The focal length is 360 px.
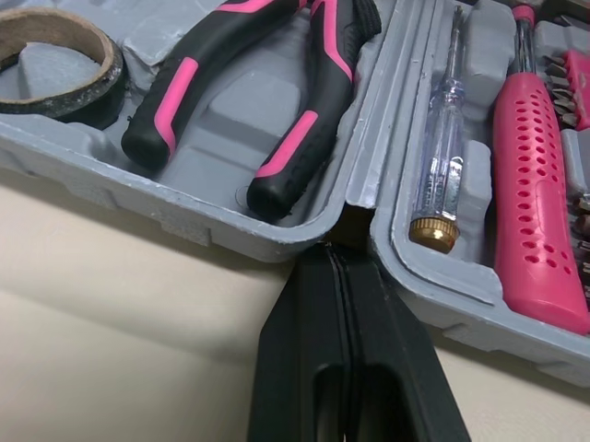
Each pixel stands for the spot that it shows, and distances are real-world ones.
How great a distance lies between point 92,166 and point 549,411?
0.416 ft

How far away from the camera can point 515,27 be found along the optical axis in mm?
157

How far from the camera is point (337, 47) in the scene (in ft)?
0.36

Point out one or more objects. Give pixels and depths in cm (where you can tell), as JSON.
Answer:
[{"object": "case", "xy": [230, 221], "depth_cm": 8.0}, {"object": "clear screwdriver", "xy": [443, 157]}]

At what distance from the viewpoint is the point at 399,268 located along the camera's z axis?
0.253 ft

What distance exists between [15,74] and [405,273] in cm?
12.3

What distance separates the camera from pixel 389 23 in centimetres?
12.7

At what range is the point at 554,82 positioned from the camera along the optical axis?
5.59 inches

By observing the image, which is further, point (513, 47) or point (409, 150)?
point (513, 47)

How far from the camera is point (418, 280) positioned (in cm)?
7.7

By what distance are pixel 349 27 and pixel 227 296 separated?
0.306 ft

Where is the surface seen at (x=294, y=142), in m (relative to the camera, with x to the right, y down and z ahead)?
(-0.001, -0.020, 0.092)

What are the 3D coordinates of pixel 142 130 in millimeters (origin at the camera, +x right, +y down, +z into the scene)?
(-38, -22, 88)

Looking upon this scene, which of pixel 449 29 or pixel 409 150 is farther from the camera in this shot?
pixel 449 29

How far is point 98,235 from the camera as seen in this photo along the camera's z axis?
9.4cm

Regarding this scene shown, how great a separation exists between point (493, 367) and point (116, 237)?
10.4cm

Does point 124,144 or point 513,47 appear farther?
point 513,47

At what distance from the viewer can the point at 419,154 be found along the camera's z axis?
9.8cm
